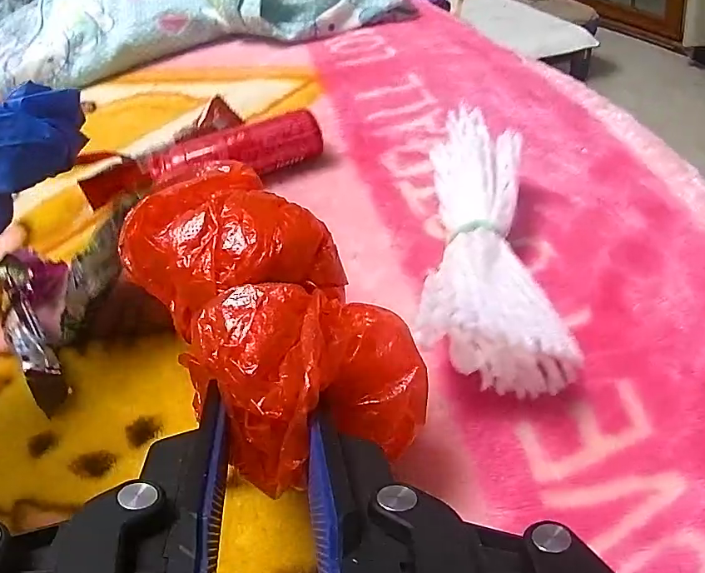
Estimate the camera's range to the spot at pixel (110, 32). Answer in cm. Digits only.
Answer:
42.7
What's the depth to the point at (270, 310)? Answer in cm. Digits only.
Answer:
11.6
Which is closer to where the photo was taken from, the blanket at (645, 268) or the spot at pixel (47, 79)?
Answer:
blanket at (645, 268)
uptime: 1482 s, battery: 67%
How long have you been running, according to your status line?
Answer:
I have been running for 1482 seconds.
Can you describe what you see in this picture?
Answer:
My gripper's jaws are at a crinkly red plastic bundle on a pink and yellow blanket, with a red cylinder behind it, a tied bundle of white strands to the right, and some shiny wrappers and a blue item to the left.
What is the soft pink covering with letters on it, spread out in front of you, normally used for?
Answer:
It looks like a blanket, which is normally used to keep someone warm.
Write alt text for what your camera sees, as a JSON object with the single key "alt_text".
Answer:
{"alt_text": "A black gripper at a crinkled red plastic bundle on a pink and yellow blanket, with a tied white bundle of strands to the right."}
